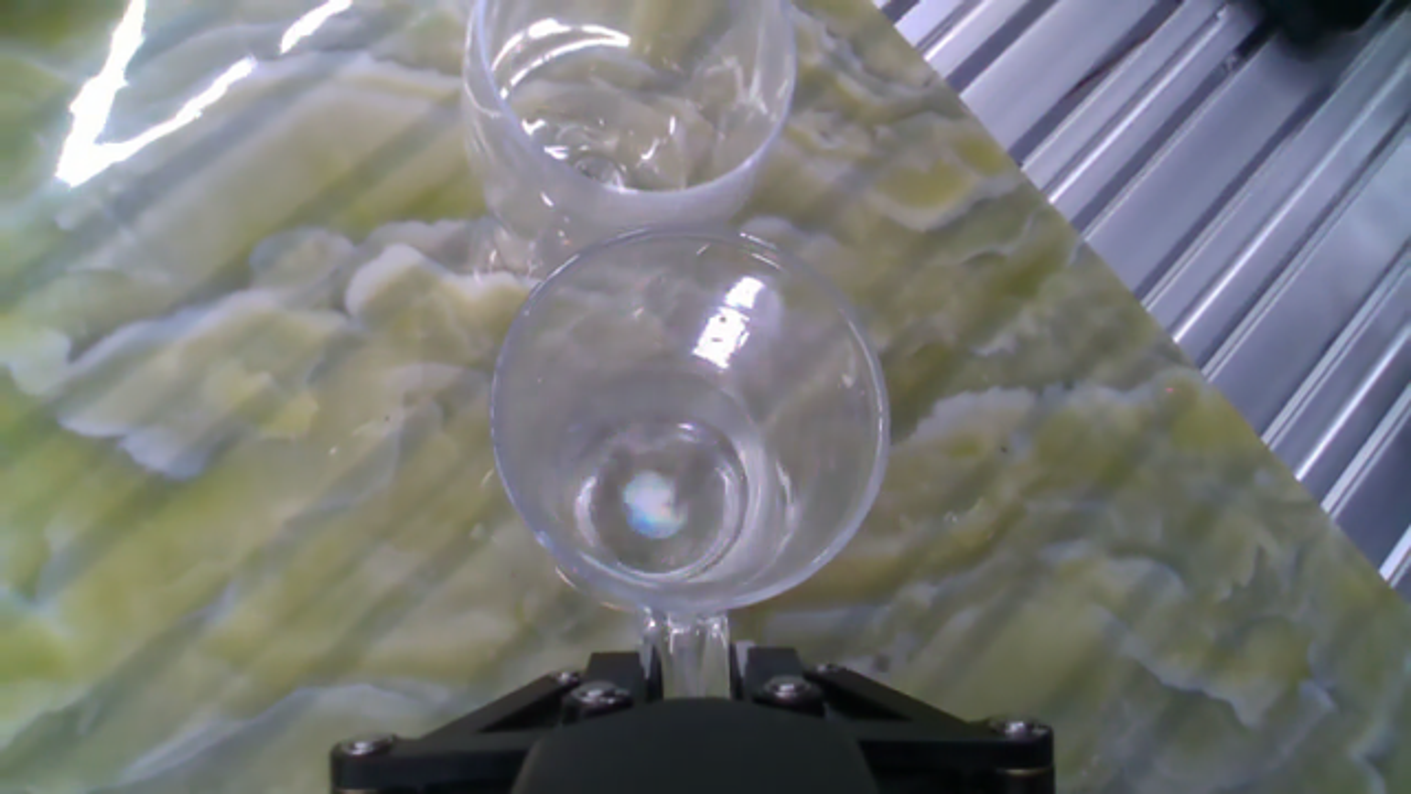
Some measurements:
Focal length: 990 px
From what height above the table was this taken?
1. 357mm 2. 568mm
1. 357mm

